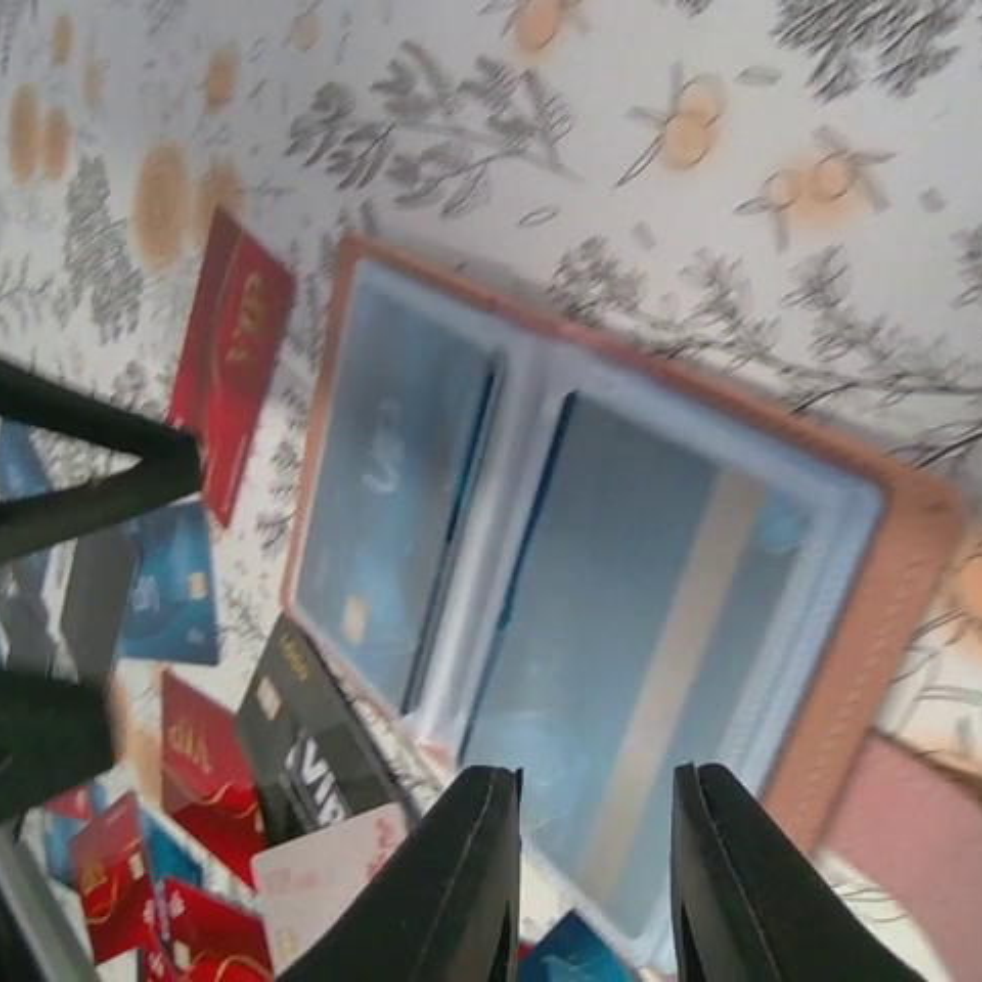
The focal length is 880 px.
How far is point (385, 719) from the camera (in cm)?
22.2
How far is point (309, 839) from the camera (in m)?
0.242
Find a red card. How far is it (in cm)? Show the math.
Position in the image: (207, 792)
Opposite edges: (185, 684), (221, 862)
Apparent span = sqrt((221 - 185)^2 + (862 - 684)^2) = 182 px
Real span: about 6.0 cm
Depth = focal length * real span / apparent span = 880 * 6.0 / 182 = 29.0 cm
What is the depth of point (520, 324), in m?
0.174
